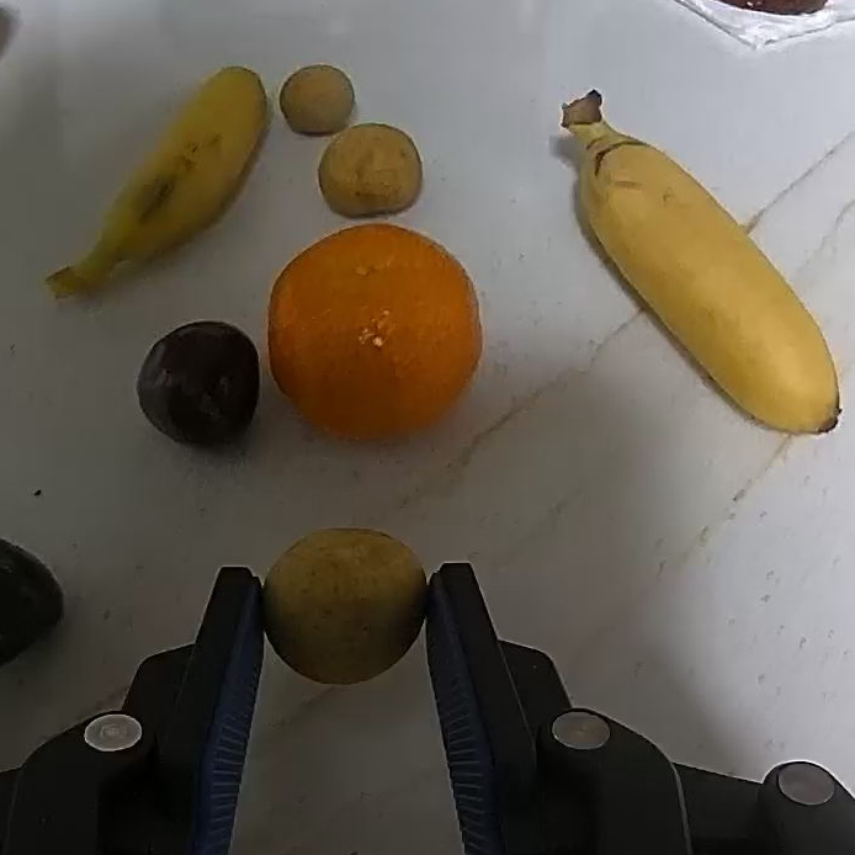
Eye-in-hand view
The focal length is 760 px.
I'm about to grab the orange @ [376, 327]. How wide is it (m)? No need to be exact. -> Around 0.04 m.
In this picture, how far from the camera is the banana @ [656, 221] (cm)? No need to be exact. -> Around 17 cm.
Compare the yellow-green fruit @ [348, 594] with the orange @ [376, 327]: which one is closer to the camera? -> The yellow-green fruit.
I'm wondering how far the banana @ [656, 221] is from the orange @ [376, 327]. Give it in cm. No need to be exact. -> Around 8 cm.
